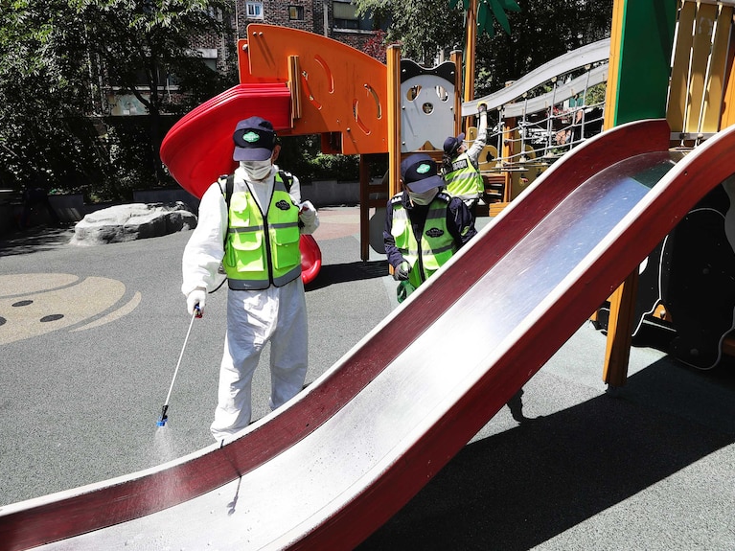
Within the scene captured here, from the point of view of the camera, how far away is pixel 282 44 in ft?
21.5

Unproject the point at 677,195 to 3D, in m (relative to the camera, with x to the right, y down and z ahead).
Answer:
(1.40, -0.36, 2.51)

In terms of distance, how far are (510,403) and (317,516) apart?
194 cm

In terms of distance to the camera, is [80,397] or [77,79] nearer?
[80,397]

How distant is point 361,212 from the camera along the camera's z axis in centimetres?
861

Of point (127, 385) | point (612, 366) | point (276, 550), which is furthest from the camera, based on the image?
point (127, 385)

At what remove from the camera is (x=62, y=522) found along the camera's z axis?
102 inches

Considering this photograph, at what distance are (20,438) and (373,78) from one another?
538 centimetres

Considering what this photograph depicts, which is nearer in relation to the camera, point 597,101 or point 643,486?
point 643,486

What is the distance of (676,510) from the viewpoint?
2848 millimetres

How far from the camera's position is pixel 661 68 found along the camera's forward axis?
3301 mm

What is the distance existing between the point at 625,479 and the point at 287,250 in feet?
7.64

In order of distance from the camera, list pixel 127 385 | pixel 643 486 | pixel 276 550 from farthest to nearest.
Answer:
pixel 127 385 > pixel 643 486 > pixel 276 550

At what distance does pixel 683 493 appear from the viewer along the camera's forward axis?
298 cm

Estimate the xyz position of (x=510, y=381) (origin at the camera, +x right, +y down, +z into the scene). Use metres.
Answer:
(0.58, 0.43, 2.28)

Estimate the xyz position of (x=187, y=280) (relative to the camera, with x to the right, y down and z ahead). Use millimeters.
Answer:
(-990, 26, 3131)

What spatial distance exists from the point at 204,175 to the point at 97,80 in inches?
465

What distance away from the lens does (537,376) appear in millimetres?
4506

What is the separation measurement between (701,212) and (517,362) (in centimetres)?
293

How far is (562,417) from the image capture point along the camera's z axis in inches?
151

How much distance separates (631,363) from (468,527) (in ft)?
8.55

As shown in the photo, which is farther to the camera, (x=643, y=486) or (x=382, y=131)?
(x=382, y=131)

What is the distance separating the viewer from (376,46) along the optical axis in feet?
72.5
